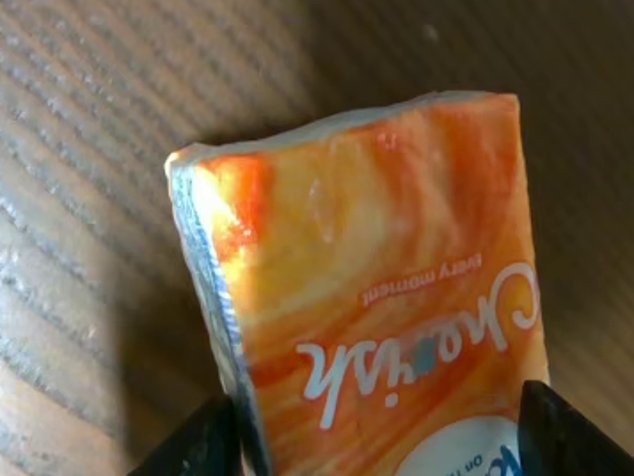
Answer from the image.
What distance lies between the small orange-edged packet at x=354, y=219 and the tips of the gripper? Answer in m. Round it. Approximately 0.04 m.
